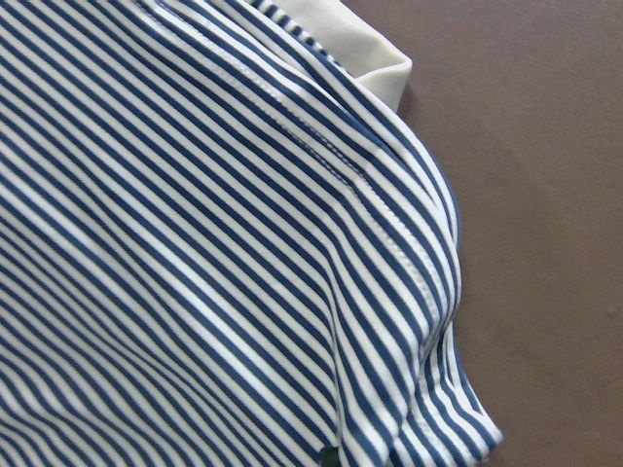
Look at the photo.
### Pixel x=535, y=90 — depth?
Approximately 18.4 cm.

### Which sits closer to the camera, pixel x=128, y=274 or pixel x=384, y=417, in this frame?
Pixel x=384, y=417 is closer to the camera.

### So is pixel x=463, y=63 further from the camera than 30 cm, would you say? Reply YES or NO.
NO

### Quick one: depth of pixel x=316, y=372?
Estimated at 17.2 cm.

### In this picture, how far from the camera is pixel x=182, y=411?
Its depth is about 17.7 cm.

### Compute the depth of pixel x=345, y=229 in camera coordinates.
Maybe 17.3 cm.

